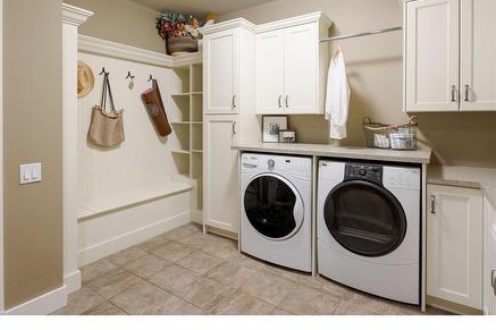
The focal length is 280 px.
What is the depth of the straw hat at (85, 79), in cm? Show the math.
Endpoints: (81, 61), (81, 98)
Real size ≈ 36.5 cm
Size in the image = 98 - 61 = 37 px
Distance = focal length × real size / size in the image = 280 × 36.5 / 37 = 276.2 cm
